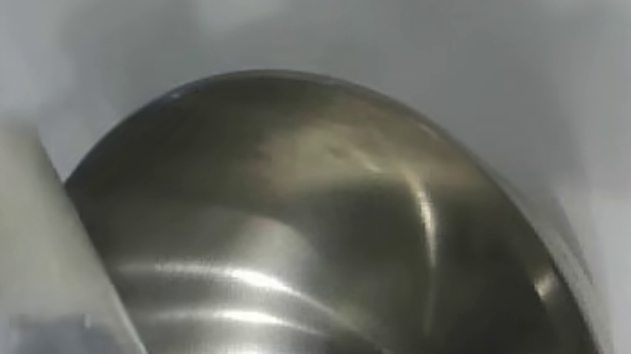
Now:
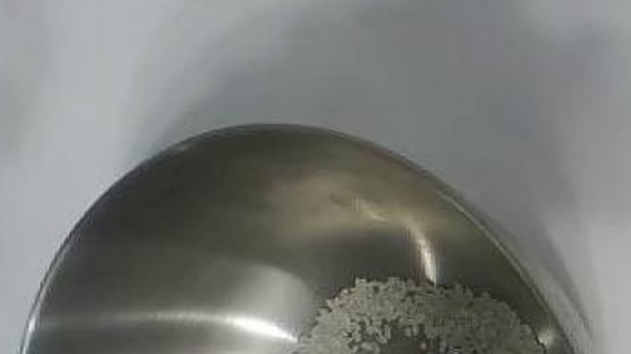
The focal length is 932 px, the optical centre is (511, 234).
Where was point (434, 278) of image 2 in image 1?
[435, 230]
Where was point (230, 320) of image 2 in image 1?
[228, 272]
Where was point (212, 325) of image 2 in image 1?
[209, 277]
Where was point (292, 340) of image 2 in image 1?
[292, 292]
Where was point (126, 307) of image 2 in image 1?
[122, 260]
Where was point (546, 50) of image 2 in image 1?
out of view
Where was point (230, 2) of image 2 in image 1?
out of view
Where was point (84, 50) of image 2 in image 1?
out of view
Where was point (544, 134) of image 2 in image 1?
[545, 81]
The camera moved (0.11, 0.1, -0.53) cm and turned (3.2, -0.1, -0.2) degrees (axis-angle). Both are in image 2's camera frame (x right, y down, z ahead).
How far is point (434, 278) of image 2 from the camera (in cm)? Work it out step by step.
Match in image 1: (435, 230)
Lens distortion: small
With the camera's turn undone = (435, 230) rotated by (-3.2, 0.1, 0.2) degrees = (436, 282)
Parallax in y = 282 - 278 = 4 px, too small to triangulate
Depth ≈ 33.7 cm
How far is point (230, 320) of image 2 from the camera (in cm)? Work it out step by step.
Match in image 1: (228, 272)
Lens distortion: small
With the camera's turn undone = (228, 272) rotated by (-3.2, 0.1, 0.2) degrees = (228, 323)
Parallax in y = 323 - 320 = 3 px, too small to triangulate
Depth ≈ 33.0 cm
